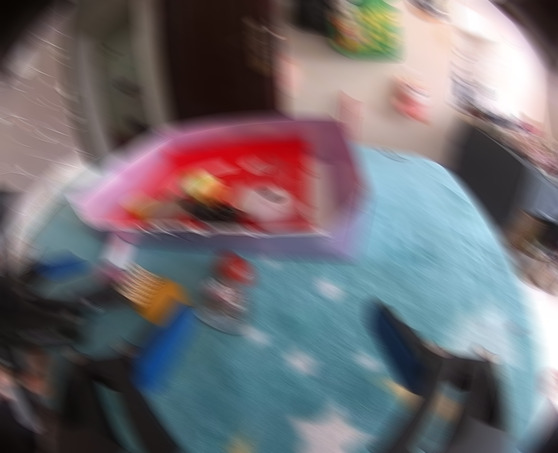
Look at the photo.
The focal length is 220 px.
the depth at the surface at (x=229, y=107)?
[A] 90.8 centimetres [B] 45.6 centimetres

A

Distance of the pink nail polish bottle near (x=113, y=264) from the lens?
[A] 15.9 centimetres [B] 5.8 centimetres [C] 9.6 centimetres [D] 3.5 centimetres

A

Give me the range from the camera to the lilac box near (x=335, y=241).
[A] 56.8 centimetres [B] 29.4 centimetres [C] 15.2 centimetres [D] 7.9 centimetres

C

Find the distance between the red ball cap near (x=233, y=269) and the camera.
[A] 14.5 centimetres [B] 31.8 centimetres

A

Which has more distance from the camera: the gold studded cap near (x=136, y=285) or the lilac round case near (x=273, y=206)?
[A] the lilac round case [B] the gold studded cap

A

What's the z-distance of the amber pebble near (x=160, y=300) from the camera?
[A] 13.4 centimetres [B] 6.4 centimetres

A

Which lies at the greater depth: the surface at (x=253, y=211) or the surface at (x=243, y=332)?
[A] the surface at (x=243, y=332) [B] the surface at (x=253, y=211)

B

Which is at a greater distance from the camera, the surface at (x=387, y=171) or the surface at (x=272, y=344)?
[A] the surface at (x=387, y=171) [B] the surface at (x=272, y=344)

A

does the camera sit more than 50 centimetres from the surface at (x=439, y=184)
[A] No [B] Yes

A

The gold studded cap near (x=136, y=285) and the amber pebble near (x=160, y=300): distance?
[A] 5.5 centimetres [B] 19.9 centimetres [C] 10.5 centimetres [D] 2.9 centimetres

D

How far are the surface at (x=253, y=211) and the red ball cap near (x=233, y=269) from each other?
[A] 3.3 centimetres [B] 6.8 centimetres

B

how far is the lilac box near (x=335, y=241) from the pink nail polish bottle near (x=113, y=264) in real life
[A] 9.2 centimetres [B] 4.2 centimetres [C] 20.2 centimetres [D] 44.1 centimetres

C

